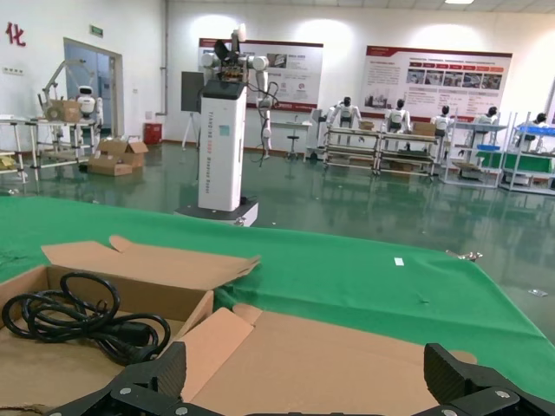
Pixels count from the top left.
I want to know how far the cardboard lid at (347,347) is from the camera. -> 1.4 feet.
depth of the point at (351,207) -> 13.1 feet.
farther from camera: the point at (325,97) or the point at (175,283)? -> The point at (325,97).
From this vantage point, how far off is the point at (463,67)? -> 19.3 feet.
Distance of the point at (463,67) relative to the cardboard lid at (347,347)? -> 22.4 feet.
